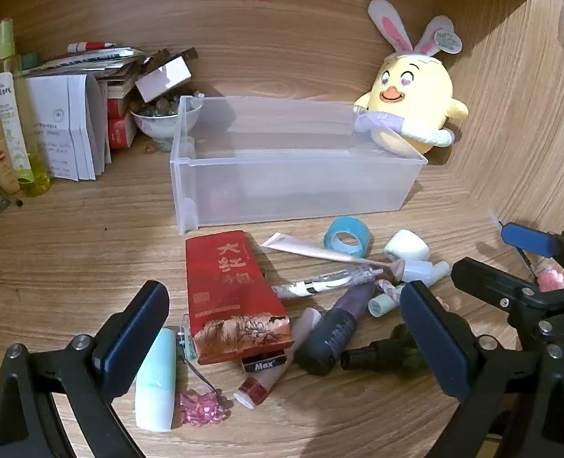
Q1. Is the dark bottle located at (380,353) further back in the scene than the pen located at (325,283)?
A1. Nope.

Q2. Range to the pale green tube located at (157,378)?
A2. 13.9 centimetres.

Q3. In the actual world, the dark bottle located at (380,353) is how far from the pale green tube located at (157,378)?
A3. 13.8 centimetres.

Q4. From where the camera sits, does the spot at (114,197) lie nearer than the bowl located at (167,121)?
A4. Yep.

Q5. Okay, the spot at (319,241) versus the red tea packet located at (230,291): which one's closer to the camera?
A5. The red tea packet located at (230,291).

